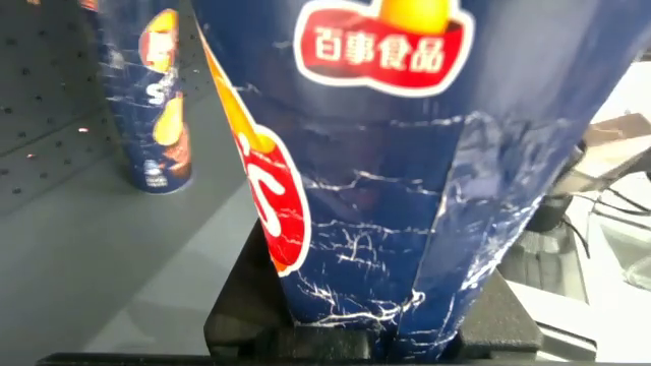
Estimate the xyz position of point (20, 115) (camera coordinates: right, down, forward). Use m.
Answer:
(-0.251, -0.060, 0.279)

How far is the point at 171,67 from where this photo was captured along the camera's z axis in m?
0.288

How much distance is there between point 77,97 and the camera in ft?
1.043

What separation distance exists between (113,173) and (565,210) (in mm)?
563

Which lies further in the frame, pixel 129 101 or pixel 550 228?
pixel 550 228

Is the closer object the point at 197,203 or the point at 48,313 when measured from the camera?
the point at 48,313

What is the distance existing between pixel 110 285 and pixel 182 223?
0.083m

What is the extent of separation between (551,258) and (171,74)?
0.509 meters

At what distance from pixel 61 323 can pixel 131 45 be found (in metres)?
0.214

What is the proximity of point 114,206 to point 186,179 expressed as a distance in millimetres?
74

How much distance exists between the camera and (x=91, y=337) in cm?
24.6

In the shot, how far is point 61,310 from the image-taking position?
253 millimetres

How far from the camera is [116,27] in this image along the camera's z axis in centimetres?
24.7

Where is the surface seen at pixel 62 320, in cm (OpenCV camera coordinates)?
(-19.4, 9.8, 24.9)

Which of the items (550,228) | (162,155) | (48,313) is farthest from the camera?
(550,228)

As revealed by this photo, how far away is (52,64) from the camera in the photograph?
0.285 metres

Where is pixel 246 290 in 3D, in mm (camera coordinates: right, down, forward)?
(-18, 24, 79)

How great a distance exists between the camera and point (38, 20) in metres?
0.262

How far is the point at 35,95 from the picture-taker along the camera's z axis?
0.925ft

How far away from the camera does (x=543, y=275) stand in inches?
17.07

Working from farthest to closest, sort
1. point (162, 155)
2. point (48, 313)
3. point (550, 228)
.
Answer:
point (550, 228) > point (162, 155) > point (48, 313)

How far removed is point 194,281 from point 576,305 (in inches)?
17.26

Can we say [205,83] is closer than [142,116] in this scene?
No
